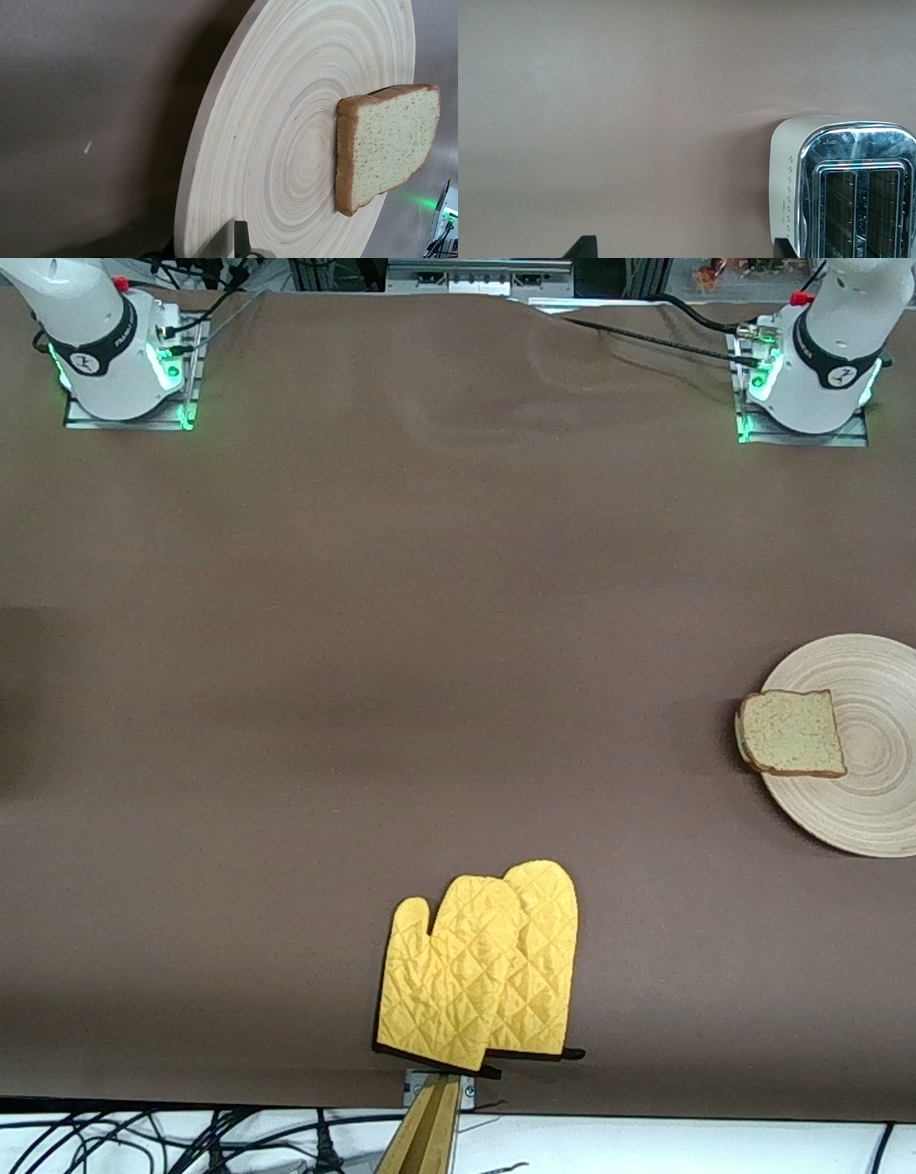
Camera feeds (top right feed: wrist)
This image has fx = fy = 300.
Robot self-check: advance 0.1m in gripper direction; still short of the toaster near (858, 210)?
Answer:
Yes
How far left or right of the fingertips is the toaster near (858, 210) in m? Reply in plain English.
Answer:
Roughly 0.193m right for the toaster near (858, 210).
